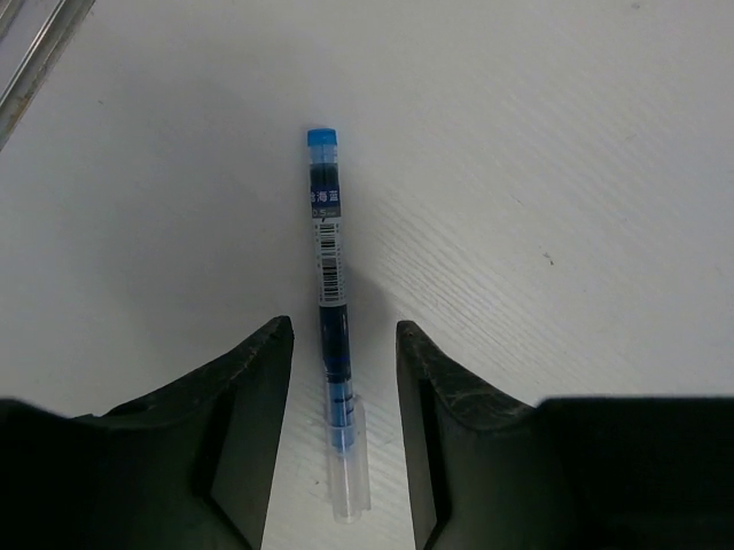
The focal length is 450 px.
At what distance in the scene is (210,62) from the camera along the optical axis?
14.0cm

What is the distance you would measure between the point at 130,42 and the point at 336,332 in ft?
0.366

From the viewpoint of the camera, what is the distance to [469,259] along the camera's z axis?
6.32 inches

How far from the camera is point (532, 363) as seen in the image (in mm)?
171

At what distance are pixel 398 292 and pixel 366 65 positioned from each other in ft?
0.250

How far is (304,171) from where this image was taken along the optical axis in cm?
14.8

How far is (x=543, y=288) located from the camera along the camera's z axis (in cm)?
16.6

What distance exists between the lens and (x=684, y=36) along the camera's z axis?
15.3 cm

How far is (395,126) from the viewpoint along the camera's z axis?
0.149m

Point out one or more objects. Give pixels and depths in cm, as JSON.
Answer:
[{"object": "blue pen", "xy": [330, 287], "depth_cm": 15.2}]

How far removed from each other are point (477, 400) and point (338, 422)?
9.0 centimetres

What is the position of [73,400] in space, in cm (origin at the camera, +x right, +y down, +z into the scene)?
(-9.9, 4.2, 15.6)

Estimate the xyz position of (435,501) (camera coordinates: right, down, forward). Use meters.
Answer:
(0.011, 0.031, 0.062)

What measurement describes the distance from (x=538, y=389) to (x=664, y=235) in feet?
0.244

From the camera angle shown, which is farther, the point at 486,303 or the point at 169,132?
the point at 486,303

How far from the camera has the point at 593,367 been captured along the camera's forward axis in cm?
17.4

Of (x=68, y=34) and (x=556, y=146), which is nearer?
(x=68, y=34)

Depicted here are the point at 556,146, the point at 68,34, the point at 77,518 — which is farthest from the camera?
the point at 556,146
